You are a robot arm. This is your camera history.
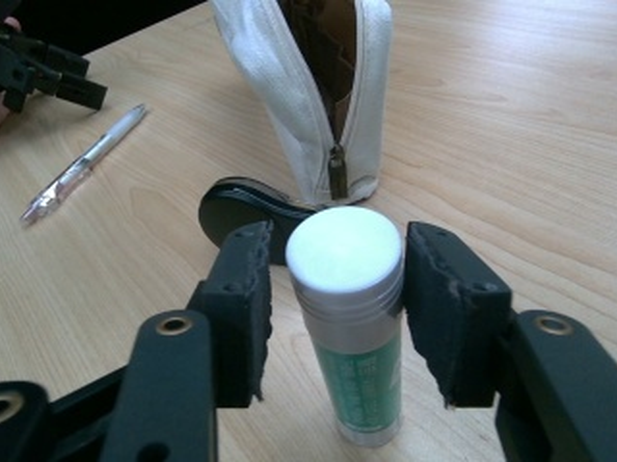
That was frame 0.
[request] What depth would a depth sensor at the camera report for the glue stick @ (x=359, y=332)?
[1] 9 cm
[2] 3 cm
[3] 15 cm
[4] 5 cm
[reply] [1] 9 cm
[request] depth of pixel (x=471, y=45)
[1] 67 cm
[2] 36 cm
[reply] [2] 36 cm
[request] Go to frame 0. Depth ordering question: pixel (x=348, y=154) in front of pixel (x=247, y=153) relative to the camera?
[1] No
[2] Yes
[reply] [2] Yes
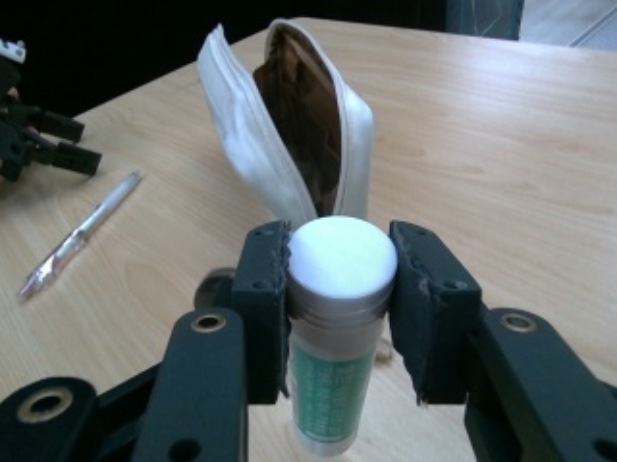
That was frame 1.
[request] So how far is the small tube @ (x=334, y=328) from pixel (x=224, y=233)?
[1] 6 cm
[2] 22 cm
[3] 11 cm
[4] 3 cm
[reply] [2] 22 cm
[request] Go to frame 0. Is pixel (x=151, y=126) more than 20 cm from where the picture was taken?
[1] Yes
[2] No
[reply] [1] Yes
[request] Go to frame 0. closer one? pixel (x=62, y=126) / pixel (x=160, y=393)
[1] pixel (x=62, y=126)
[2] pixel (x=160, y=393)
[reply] [2] pixel (x=160, y=393)
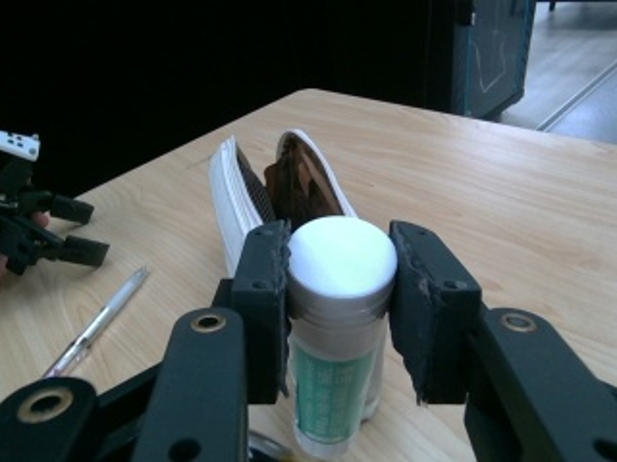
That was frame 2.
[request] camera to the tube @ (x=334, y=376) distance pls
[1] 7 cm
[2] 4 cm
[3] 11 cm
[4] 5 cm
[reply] [3] 11 cm
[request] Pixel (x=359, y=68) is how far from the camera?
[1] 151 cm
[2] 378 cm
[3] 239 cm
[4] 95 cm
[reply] [1] 151 cm
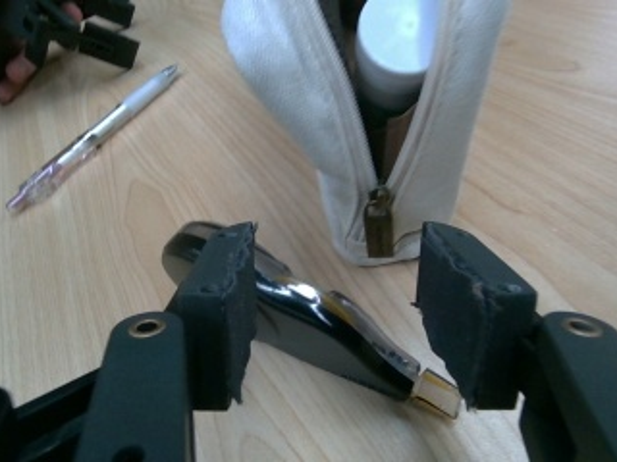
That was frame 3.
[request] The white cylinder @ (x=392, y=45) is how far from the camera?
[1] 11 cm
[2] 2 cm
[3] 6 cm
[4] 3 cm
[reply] [1] 11 cm
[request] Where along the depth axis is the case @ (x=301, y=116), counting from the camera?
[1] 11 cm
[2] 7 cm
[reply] [1] 11 cm
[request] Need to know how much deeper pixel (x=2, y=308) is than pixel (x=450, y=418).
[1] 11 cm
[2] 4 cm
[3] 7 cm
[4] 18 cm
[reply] [3] 7 cm
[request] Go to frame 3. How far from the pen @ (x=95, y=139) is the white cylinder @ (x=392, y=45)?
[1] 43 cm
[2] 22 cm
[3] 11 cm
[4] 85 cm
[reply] [2] 22 cm
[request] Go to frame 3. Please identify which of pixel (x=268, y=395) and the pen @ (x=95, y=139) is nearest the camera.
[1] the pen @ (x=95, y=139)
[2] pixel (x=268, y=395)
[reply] [2] pixel (x=268, y=395)
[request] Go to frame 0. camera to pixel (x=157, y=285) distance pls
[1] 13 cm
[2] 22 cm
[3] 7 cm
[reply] [2] 22 cm
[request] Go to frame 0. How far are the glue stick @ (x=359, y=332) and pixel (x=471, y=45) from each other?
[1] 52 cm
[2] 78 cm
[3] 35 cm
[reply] [3] 35 cm
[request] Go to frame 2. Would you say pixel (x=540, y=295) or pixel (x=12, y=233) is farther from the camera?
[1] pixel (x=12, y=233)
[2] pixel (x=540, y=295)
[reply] [1] pixel (x=12, y=233)
